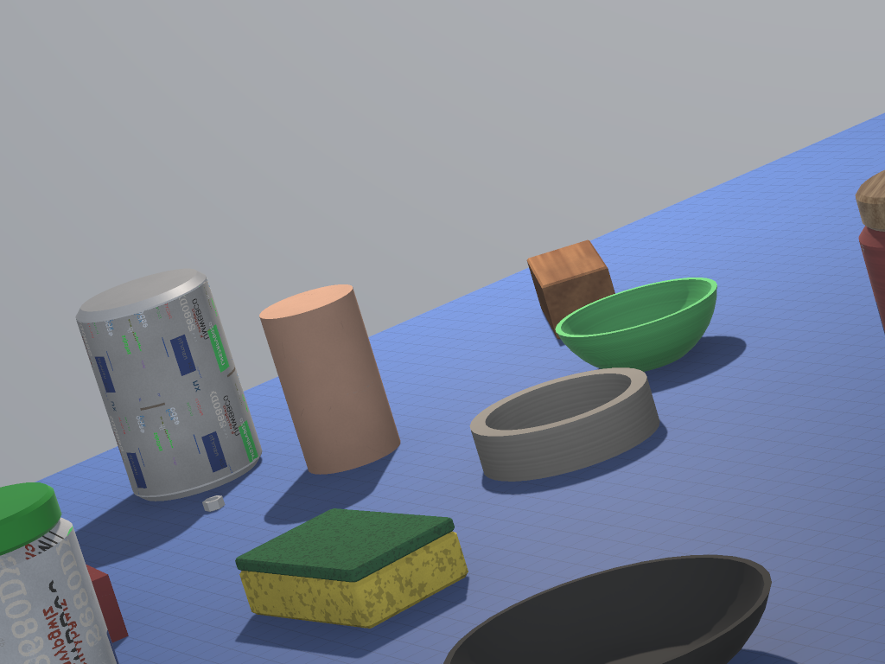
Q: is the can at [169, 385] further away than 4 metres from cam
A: No.
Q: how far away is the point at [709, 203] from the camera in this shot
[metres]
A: 2.1 metres.
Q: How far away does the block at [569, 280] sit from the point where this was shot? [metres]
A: 1.9 metres.
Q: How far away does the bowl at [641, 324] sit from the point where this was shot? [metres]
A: 1.8 metres.
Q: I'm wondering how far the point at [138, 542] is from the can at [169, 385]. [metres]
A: 0.1 metres.
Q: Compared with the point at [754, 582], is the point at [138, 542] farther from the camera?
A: Yes.
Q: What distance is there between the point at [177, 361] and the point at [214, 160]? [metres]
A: 2.6 metres.
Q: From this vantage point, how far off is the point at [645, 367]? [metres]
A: 1.8 metres.
